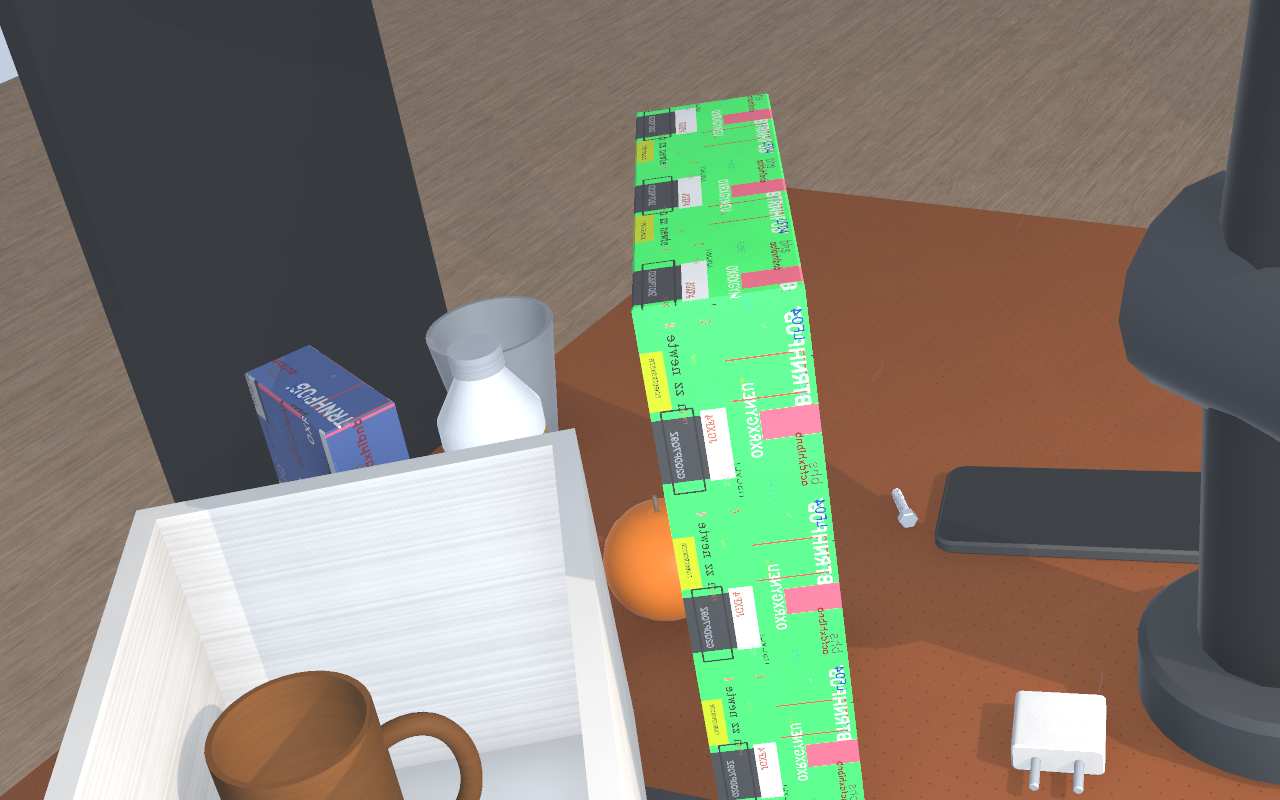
Out of the box at (742, 449) and the phone at (1071, 513), the one further from the camera is the phone.
The distance from the bolt at (905, 513) to the box at (742, 449) is 14.0 in.
The distance between the lens and the spot at pixel (242, 167) is 91.8 in.
Of the charger at (1059, 735) and the spot at pixel (355, 76), the camera is closer to the charger at (1059, 735).
Measured in 3D, the distance from the phone at (1071, 513) to the spot at pixel (152, 746) is 19.6 in.
Along the camera's viewing axis, the spot at pixel (833, 143) is 148.0 in out.
Of the spot at pixel (152, 746) and the bolt at (905, 513), the shallower in depth is the spot at pixel (152, 746).
